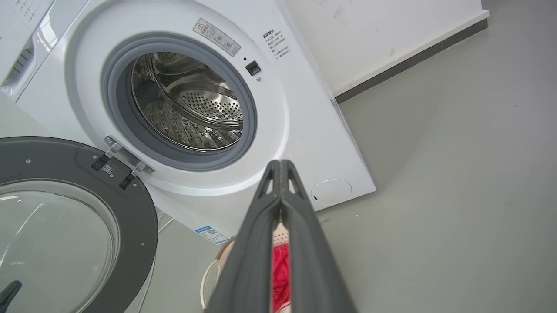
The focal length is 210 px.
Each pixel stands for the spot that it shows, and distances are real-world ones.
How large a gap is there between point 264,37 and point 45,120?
552 millimetres

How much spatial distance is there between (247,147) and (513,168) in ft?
2.082

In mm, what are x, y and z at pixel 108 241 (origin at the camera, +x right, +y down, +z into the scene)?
(-395, 206, 493)

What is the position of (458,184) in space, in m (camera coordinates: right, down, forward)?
(0.458, 0.076, 0.525)

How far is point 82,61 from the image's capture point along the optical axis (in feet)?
1.368

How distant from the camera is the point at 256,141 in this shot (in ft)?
1.737

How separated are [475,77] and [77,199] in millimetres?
1212

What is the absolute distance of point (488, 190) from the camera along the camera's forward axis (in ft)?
1.573

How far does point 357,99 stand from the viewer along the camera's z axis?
1028mm

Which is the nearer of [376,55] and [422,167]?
[422,167]

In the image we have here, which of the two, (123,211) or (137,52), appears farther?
(123,211)

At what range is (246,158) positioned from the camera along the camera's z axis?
0.563 m

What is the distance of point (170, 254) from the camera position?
3.357ft

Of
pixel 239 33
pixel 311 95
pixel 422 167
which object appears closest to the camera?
pixel 239 33

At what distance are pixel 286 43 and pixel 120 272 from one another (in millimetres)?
633

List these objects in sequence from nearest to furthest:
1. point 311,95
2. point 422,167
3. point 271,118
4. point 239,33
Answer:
point 239,33
point 311,95
point 271,118
point 422,167

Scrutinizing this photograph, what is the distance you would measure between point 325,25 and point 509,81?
651mm

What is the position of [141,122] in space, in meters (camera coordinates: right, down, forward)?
(-0.354, -0.083, 0.562)

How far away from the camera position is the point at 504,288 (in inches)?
14.12

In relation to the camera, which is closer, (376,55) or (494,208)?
(494,208)

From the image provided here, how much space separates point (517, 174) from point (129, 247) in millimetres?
937

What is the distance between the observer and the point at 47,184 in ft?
1.394

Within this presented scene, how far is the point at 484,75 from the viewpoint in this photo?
27.51 inches
